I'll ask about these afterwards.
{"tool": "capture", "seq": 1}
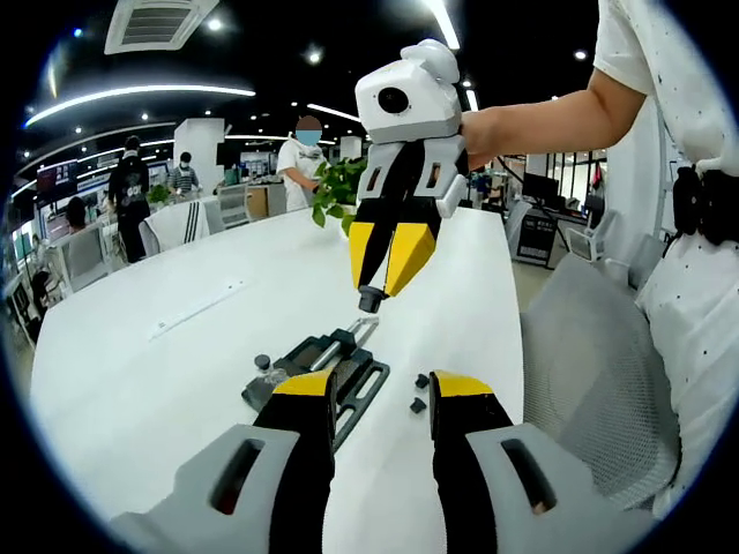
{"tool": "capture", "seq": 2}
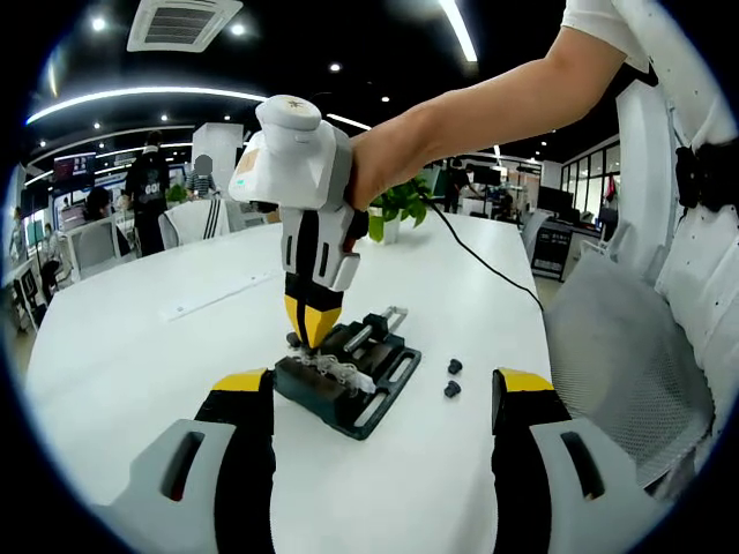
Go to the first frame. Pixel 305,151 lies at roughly 158 centimetres from the camera.
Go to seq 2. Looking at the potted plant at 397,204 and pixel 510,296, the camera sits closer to pixel 510,296.
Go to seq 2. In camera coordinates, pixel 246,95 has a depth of 334 centimetres.
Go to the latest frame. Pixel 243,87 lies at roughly 317 centimetres from the camera.
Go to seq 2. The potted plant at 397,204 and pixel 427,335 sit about 54 centimetres from each other.
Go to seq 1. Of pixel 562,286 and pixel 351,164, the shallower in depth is pixel 562,286.
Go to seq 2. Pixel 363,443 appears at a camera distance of 18 centimetres.
